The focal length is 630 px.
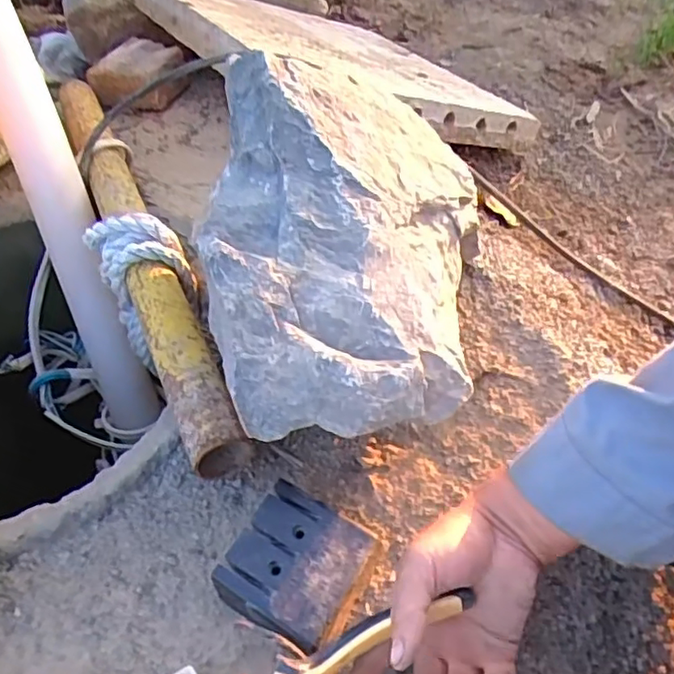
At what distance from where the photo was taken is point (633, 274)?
0.87 m

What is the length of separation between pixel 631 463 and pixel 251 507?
0.29 meters

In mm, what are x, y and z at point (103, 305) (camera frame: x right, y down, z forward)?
(-278, -38, 745)

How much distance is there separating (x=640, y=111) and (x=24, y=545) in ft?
4.57

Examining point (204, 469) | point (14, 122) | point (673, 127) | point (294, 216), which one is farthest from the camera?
point (673, 127)

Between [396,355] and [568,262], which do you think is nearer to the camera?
[396,355]

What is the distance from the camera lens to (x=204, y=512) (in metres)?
0.51

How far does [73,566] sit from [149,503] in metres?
0.07

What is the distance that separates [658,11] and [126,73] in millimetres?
1561

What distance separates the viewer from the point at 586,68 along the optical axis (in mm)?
1511

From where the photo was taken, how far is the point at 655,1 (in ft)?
5.93

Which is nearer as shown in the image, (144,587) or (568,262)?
(144,587)

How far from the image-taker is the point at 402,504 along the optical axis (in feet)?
1.64

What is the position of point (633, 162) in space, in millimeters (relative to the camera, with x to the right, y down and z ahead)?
(573, -338, 1209)

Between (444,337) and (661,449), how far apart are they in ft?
0.57

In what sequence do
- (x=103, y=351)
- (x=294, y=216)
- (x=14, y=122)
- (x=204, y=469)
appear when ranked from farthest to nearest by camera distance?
(x=103, y=351) → (x=14, y=122) → (x=204, y=469) → (x=294, y=216)

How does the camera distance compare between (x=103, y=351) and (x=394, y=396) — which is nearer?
(x=394, y=396)

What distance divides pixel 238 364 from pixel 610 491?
0.24 metres

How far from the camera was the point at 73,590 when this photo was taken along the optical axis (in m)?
0.48

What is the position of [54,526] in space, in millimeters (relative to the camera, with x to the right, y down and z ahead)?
(-224, 150, 497)

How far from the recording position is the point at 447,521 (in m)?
0.40

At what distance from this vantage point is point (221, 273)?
424mm

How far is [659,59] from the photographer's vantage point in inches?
58.49
